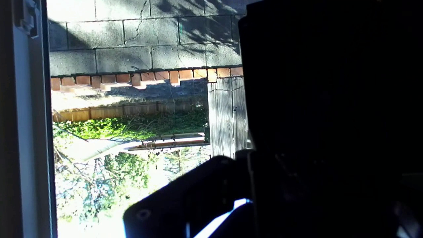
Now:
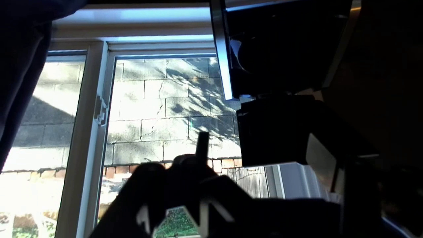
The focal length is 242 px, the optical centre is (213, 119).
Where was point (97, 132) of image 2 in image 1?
[29, 47]
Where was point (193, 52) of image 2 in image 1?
out of view
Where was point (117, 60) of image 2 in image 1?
out of view
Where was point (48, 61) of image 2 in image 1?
out of view
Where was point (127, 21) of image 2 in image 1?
out of view
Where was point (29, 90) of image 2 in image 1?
out of view
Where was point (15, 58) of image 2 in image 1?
out of view
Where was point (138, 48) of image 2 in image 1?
out of view
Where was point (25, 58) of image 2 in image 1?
out of view
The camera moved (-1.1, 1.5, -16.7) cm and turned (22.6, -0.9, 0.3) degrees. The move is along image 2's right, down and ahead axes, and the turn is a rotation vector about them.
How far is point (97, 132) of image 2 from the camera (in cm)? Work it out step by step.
In image 1: (29, 47)
Lens distortion: small
Without the rotation = (29, 47) rotated by (-22.6, 0.9, -0.3) degrees = (41, 146)
Disparity in x = 41 − 97 = -56 px
Pixels from centre = 41 − 213 = -172 px
Depth = (focal length × move right − pixels from centre × move ahead) ÷ disparity = (242 × (-1.1) − (-172) × (-16.7)) ÷ (-56) = (-266.2 − 2872.4) ÷ (-56) = -3138.6 ÷ (-56) = 56.0 cm
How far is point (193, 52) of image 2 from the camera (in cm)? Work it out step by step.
In image 1: out of view, so can't triangulate
Estimated depth ≈ 68.3 cm
